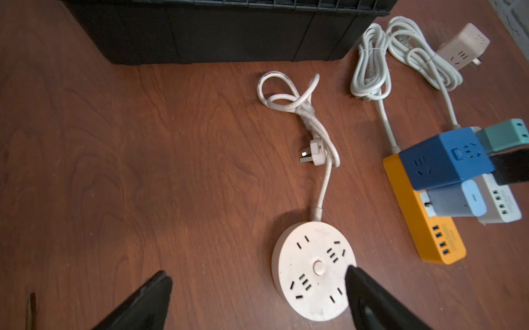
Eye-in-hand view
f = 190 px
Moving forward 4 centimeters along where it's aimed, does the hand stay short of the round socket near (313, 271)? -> yes
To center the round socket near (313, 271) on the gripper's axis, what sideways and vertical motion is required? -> right by 6.1 centimeters, down by 10.9 centimeters
